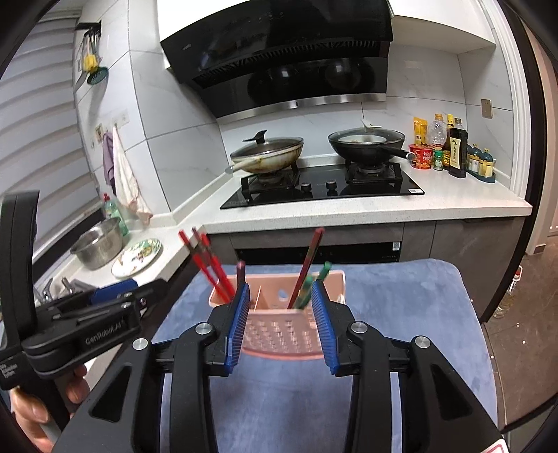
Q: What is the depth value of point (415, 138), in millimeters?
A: It's 894 millimeters away.
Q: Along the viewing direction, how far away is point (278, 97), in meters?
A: Maybe 0.891 meters.
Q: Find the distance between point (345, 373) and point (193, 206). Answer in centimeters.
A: Somewhere around 92.3 centimeters.
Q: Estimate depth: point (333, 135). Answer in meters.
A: 0.851 meters or so.
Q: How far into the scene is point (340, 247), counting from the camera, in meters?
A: Approximately 0.694 meters.
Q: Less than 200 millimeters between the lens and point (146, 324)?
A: Nope.
